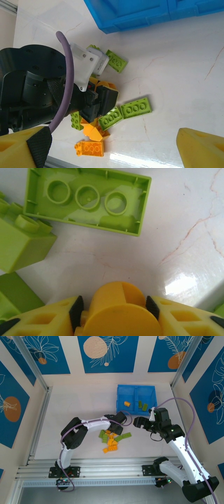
How far must I translate sideways so my jaws align with the orange plate at column 90, row 148?
(1) 5.2 cm left
(2) 5.2 cm right
(1) 5.2 cm left
Distance the end effector must still advance to draw level with the orange plate at column 90, row 148?
(1) 15.3 cm
(2) 33.7 cm
(1) 15.3 cm
In the camera on the hand, the orange plate at column 90, row 148 is how much up or down from the gripper center line?
(1) 21.4 cm down
(2) 21.4 cm up
(1) 21.4 cm down
